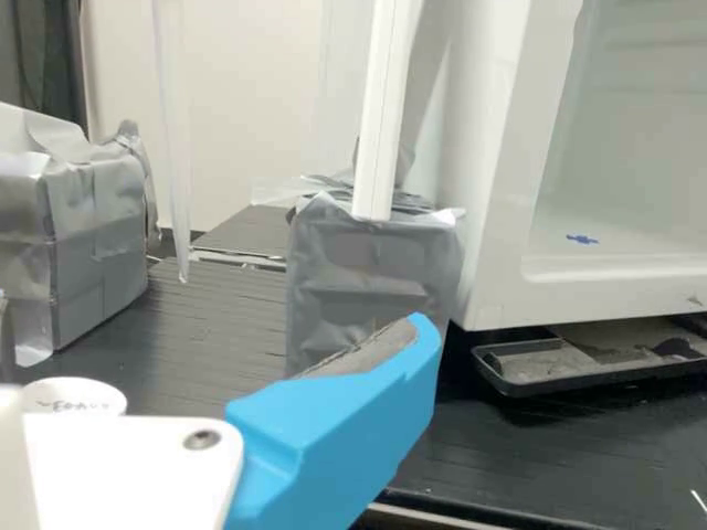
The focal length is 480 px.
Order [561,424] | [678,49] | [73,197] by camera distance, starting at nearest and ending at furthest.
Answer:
[561,424], [73,197], [678,49]

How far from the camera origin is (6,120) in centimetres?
32.1

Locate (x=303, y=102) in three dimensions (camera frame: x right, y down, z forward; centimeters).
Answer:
(-12.3, -36.9, 109.2)

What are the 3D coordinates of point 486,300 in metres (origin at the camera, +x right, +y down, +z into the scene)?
(0.077, 0.022, 0.289)

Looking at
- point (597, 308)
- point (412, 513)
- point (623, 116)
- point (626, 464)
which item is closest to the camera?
point (412, 513)

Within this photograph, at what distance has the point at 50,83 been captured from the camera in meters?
1.078

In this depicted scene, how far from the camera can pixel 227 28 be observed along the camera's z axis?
1.067 metres

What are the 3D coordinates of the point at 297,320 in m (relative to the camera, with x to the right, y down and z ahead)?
(-0.033, 0.031, 0.263)

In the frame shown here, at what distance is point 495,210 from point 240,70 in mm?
979

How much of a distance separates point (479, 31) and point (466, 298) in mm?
151

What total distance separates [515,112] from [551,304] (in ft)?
0.412

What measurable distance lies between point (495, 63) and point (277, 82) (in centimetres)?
91.9

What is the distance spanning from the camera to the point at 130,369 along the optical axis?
299 mm

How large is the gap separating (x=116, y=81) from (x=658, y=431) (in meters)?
1.250

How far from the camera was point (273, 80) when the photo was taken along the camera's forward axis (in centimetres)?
108.7

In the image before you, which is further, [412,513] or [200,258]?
[200,258]

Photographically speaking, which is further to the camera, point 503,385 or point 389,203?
point 503,385

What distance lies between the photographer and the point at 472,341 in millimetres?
312

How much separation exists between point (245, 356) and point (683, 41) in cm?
52.0

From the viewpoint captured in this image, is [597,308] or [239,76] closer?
[597,308]

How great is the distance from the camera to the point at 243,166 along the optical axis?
116.2 centimetres

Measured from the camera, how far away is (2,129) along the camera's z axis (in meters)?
0.318

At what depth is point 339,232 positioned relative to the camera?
249 millimetres
